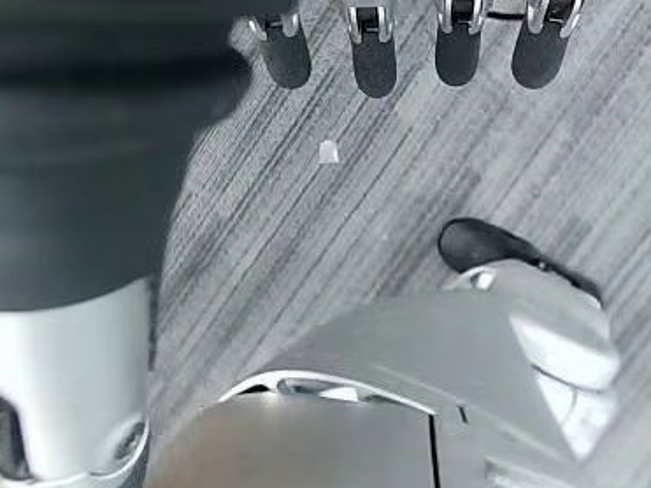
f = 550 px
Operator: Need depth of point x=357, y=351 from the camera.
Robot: 20.7cm.
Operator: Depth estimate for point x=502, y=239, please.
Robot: 59.6cm.
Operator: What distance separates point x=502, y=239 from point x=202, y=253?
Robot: 35.5cm.
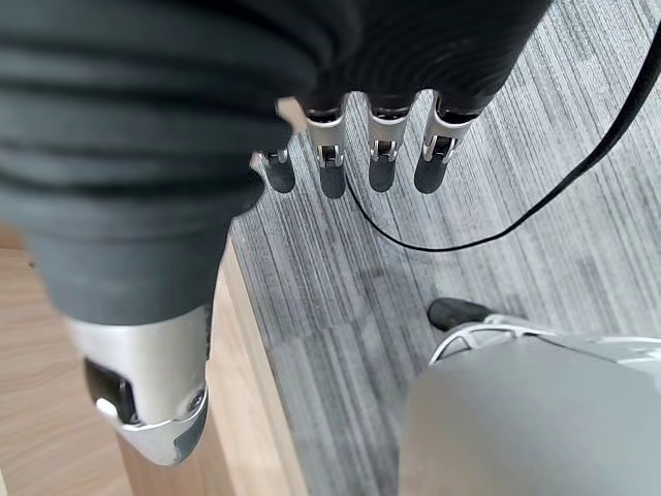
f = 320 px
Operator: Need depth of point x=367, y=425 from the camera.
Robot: 63.6cm.
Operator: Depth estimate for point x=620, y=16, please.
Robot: 53.0cm.
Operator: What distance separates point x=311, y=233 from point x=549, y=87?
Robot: 48.8cm.
